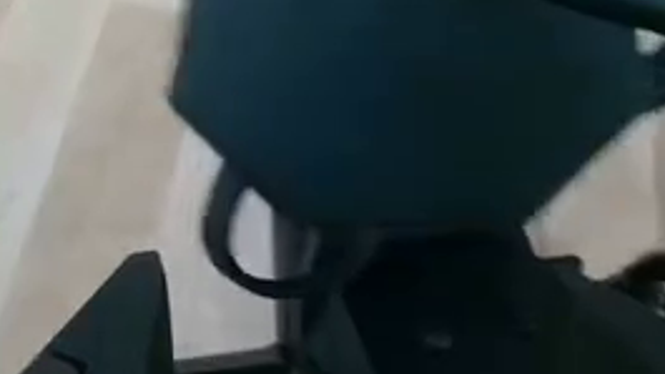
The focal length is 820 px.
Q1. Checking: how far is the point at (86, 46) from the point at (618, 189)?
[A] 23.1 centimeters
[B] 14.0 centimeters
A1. A

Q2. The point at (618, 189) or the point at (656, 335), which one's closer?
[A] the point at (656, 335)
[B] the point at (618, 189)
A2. A

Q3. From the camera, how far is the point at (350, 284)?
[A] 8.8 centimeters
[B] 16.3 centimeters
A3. B

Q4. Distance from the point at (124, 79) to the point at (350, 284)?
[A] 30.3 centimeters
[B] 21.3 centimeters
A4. B

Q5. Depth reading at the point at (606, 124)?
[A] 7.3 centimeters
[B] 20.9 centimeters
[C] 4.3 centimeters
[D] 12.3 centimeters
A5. D

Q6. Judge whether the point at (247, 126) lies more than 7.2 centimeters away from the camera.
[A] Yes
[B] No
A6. A

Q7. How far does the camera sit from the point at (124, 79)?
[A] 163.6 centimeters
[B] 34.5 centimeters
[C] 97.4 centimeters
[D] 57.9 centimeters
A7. B

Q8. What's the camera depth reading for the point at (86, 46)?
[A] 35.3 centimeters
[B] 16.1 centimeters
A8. A

